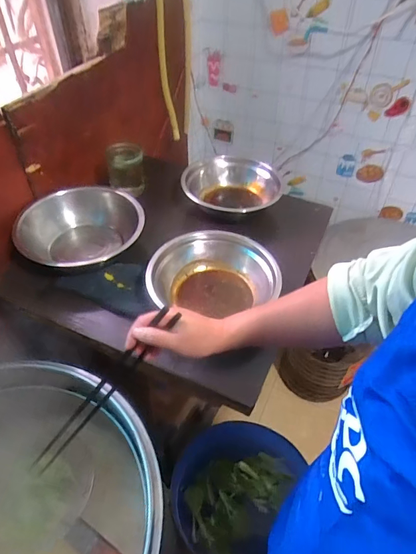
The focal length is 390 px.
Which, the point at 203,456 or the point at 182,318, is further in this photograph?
the point at 203,456

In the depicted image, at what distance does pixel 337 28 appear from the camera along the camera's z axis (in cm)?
104.2

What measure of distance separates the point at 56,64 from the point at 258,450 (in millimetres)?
1237

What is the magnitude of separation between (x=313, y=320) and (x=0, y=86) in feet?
3.566

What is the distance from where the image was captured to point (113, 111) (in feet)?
3.365

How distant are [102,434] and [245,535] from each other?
49.4 centimetres

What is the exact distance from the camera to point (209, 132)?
1511mm

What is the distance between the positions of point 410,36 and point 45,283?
1.073 m

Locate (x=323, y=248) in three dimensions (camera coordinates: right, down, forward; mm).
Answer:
(410, -100, 1363)

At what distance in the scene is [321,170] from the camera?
145.6cm

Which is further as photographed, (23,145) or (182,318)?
(23,145)

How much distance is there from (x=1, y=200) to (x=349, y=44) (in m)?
0.992

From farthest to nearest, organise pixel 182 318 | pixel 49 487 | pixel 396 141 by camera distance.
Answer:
pixel 396 141, pixel 49 487, pixel 182 318

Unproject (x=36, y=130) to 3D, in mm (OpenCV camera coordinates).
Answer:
(-346, -295, 777)

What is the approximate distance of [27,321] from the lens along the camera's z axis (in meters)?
0.827

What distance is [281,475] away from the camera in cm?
106.8

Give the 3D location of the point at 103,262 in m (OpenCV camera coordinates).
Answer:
(-0.208, -0.028, 0.765)

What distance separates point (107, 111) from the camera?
1.009 m

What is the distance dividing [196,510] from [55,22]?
4.444 feet

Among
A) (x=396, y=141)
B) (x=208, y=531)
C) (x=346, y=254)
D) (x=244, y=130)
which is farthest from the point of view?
(x=244, y=130)

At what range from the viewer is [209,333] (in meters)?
0.495

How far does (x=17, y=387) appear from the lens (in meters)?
0.762

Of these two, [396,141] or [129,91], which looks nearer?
[129,91]
